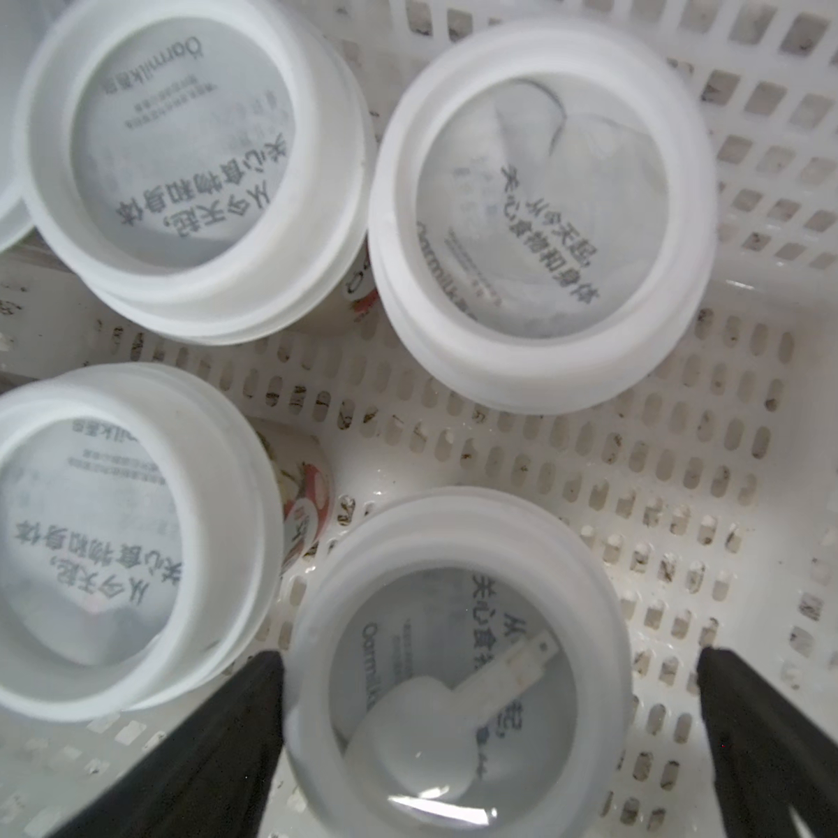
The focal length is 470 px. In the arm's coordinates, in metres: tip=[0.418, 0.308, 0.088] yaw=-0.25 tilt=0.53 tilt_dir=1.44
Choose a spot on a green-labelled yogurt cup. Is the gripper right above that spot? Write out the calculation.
Green-labelled yogurt cup: pixel (461, 653)
Spot straight below the gripper: (484, 683)
Error right in the picture: about -0.004 m
Error up in the picture: about 0.007 m
Picture right, in the arm's axes = (cos(yaw), sin(yaw)) = (cos(-0.25), sin(-0.25)) = (0.969, -0.247)
Picture up, in the arm's axes = (-sin(yaw), cos(yaw)) = (0.247, 0.969)
Move = error right * picture right + error up * picture up = -0.004 * (0.969, -0.247) + 0.007 * (0.247, 0.969) = (-0.002, 0.008) m
Target = tip + move = (0.418, 0.308) + (-0.002, 0.008) = (0.416, 0.316) m
Distance to move = sqrt((-0.002)^2 + 0.008^2) = 0.008 m
Lined up (within 0.02 m)? 0.008 < 0.02, so yes
